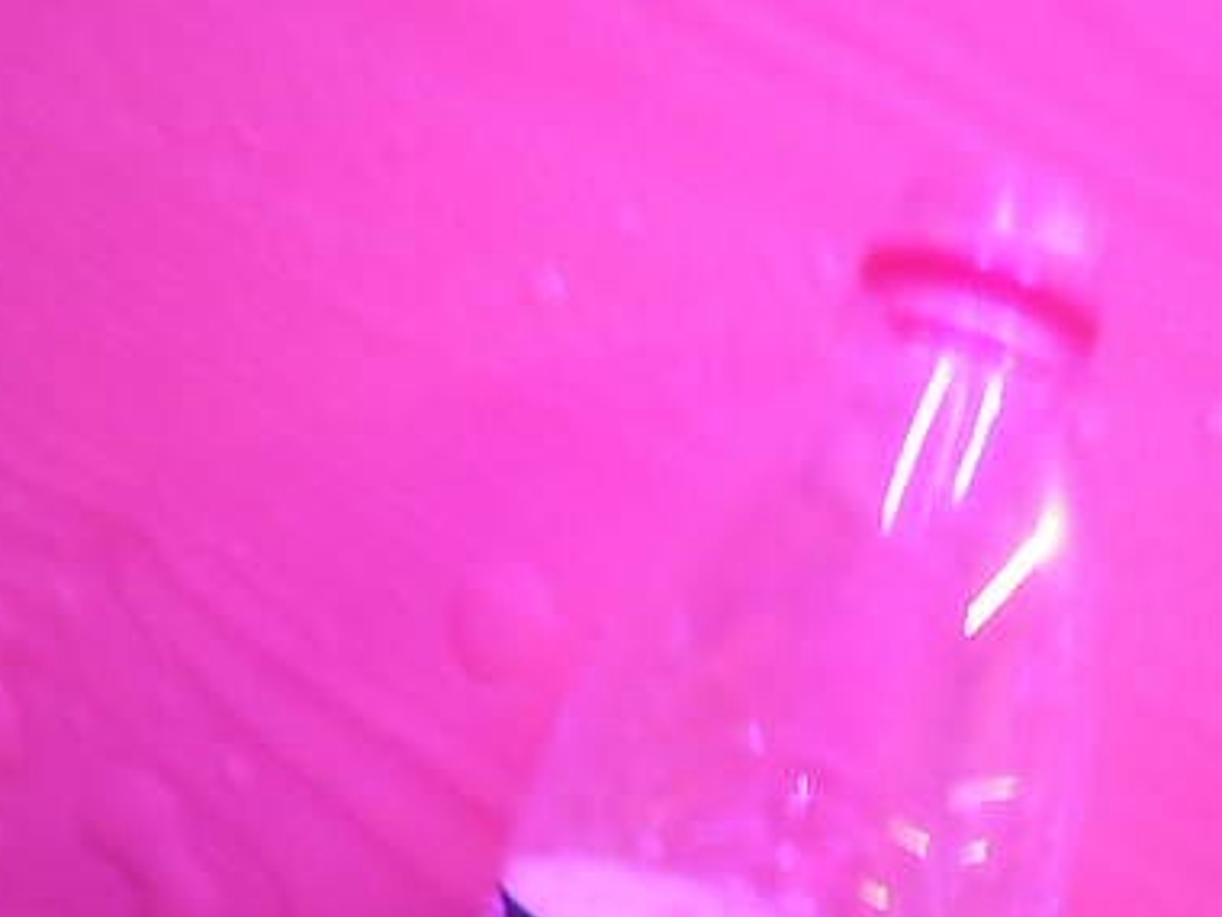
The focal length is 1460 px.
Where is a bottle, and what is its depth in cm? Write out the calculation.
Location: (715, 815)
Endpoints: (581, 684), (1068, 841)
Span in the image = sqrt((1068 - 581)^2 + (841 - 684)^2) = 512 px
Real span: about 7.4 cm
Depth = focal length * real span / span in the image = 1460 * 7.4 / 512 = 21.1 cm
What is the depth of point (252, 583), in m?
0.220
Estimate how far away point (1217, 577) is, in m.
0.211
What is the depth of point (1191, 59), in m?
0.221
